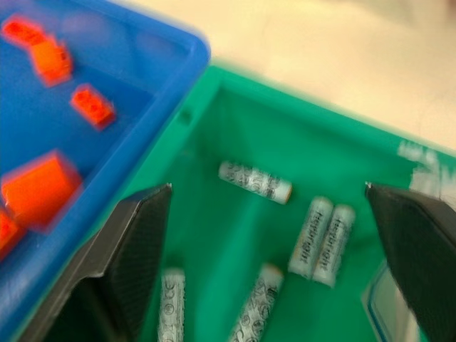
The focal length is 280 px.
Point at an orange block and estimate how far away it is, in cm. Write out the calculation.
Location: (92, 106)
Edge pixels: (84, 117), (102, 96)
Size in the image = √((102 − 84)² + (117 − 96)²) = 28 px
Real size ≈ 2.0 cm
Distance from the camera = focal length × real size ÷ size in the image = 280 × 2.0 ÷ 28 = 20.0 cm
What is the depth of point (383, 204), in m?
0.087
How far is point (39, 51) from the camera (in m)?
0.210
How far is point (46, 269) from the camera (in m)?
0.104
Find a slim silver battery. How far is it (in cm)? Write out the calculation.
Location: (306, 252)
Edge pixels: (298, 274), (324, 197)
Size in the image = √((324 − 298)² + (274 − 197)²) = 81 px
Real size ≈ 5.1 cm
Distance from the camera = focal length × real size ÷ size in the image = 280 × 5.1 ÷ 81 = 17.6 cm
